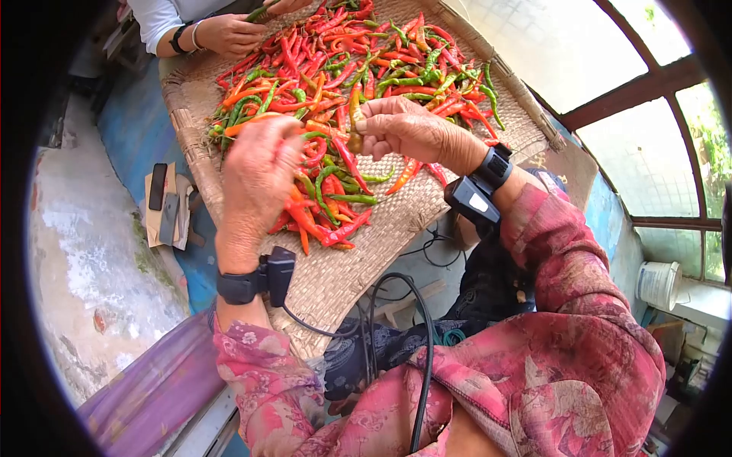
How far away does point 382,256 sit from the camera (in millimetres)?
355

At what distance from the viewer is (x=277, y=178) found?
19.2 cm

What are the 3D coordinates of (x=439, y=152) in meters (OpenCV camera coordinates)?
(0.062, -0.092, 0.249)

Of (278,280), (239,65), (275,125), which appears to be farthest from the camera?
(239,65)

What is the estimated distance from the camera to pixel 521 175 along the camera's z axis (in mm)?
237

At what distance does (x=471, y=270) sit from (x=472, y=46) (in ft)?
1.533

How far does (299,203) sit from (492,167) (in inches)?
9.49

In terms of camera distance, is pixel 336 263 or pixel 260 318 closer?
pixel 260 318

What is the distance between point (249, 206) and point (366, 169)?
24.1 cm

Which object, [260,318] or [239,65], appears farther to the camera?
[239,65]

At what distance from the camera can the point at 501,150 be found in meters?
0.235

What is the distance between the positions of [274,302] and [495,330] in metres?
0.283

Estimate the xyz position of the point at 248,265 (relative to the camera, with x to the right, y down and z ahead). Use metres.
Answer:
(-0.132, 0.030, 0.197)

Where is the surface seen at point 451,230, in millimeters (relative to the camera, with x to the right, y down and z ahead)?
(214, -9, 734)

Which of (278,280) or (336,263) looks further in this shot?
(336,263)

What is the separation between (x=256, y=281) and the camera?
22.2cm

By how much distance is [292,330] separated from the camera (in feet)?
0.922

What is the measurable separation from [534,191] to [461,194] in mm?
93

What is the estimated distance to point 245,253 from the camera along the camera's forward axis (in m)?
0.191

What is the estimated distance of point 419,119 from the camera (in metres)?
0.222

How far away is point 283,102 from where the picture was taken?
1.005 ft

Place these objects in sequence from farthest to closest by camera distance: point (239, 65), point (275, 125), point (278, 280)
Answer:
point (239, 65) > point (278, 280) > point (275, 125)

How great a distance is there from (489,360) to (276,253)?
262 millimetres
